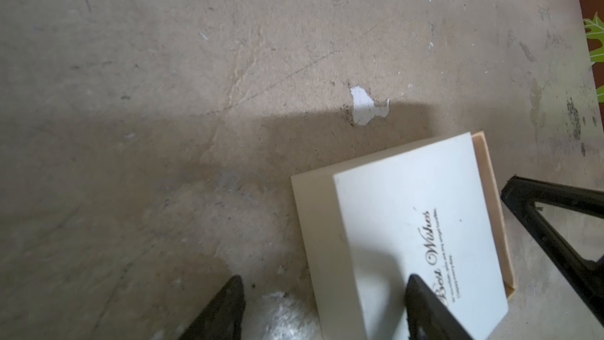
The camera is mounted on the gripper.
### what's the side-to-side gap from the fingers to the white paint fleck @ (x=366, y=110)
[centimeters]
2.2 to the right

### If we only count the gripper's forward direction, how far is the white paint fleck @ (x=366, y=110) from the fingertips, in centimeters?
7.6

